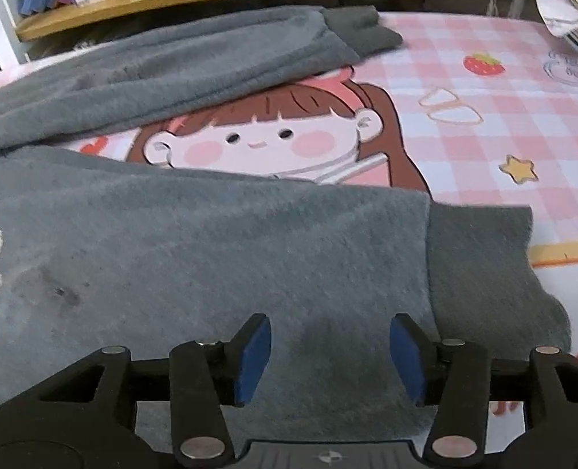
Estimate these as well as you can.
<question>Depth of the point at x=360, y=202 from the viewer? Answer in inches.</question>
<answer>about 8.3 inches</answer>
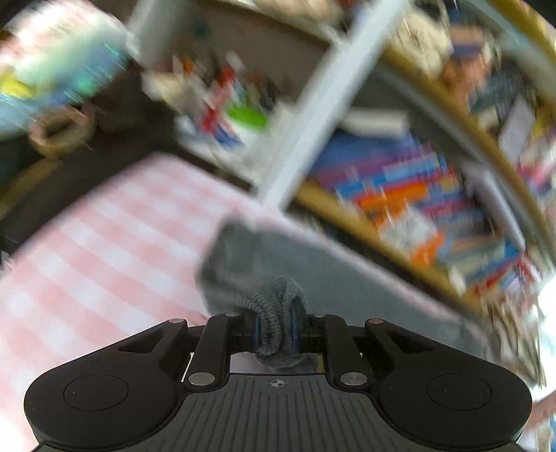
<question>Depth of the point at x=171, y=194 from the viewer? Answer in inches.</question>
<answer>about 12.5 inches</answer>
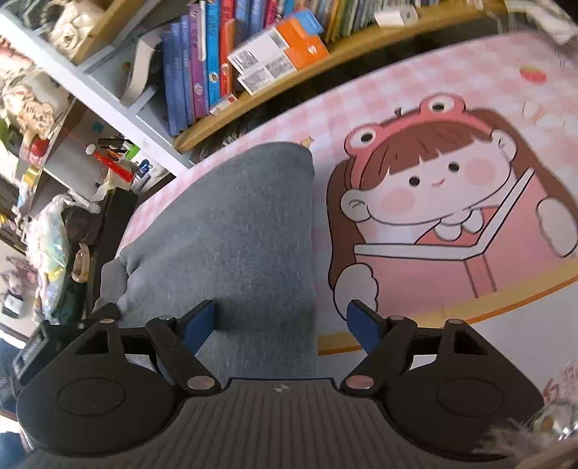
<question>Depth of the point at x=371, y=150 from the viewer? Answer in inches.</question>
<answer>about 9.5 inches</answer>
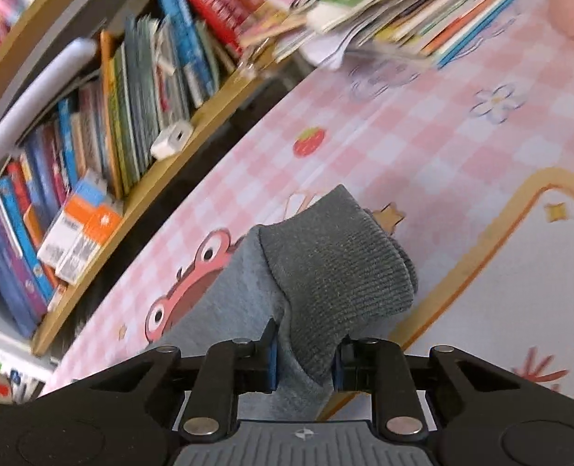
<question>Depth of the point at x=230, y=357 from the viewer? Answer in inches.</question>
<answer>about 3.2 inches</answer>
